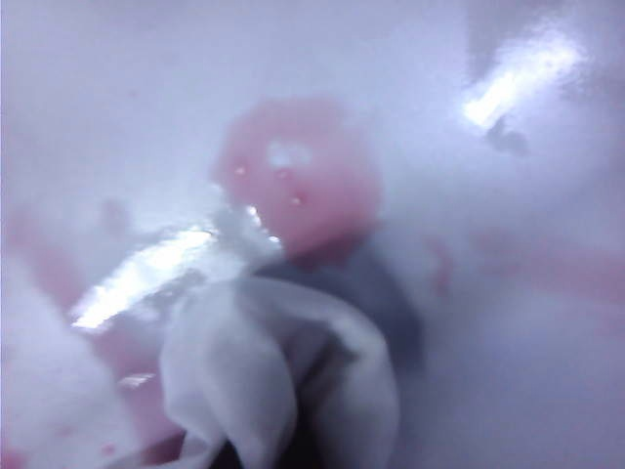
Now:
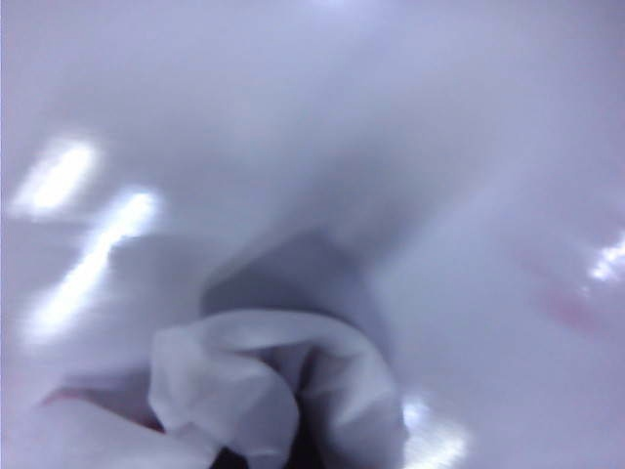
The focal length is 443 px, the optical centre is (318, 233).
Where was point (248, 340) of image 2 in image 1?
moved
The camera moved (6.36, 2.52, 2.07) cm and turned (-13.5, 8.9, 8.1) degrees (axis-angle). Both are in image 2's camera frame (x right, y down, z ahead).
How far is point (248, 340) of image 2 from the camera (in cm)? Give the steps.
Match in image 1: it moved, so can't triangulate
Depth ≈ 10.8 cm
